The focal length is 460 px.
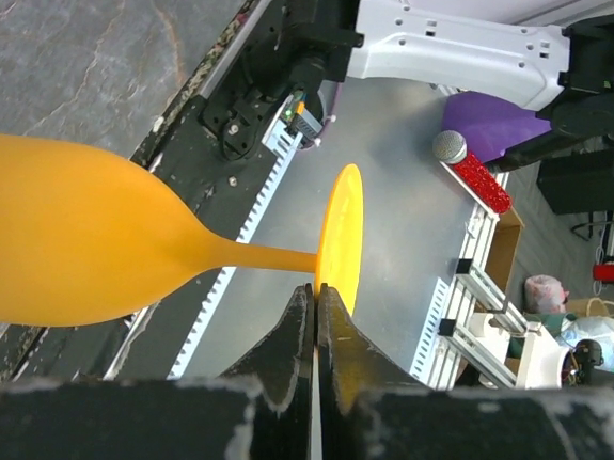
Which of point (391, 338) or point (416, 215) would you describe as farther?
point (416, 215)

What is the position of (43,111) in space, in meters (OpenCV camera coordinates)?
(-0.213, -0.096, 0.382)

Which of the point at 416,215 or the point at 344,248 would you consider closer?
the point at 344,248

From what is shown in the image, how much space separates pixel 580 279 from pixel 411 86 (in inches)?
134.82

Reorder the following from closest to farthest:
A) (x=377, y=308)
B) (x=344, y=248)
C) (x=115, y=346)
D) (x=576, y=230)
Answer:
(x=344, y=248) → (x=115, y=346) → (x=377, y=308) → (x=576, y=230)

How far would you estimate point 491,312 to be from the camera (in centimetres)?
82.3

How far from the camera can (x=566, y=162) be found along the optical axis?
9.773 ft

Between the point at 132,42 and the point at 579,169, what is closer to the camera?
the point at 132,42

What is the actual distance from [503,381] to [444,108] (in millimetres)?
497

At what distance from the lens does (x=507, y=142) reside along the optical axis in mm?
733

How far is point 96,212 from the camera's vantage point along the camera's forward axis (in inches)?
6.62

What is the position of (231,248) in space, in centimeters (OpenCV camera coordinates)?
(-2.9, 0.7, 18.0)

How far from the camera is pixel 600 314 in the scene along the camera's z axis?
108.97 inches

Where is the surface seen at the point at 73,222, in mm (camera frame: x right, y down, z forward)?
(-82, -3, 165)

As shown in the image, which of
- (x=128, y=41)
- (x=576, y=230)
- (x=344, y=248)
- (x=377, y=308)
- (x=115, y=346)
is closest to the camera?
(x=344, y=248)

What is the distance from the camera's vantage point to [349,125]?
2.030ft

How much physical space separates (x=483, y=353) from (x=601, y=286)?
3719mm

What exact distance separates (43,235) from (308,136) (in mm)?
431

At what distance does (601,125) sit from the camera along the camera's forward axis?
41.4cm

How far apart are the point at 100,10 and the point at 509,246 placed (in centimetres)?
138.4

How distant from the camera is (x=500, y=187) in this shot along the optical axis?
2.675ft

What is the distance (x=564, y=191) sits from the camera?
9.838ft

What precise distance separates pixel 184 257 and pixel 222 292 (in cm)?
30.6
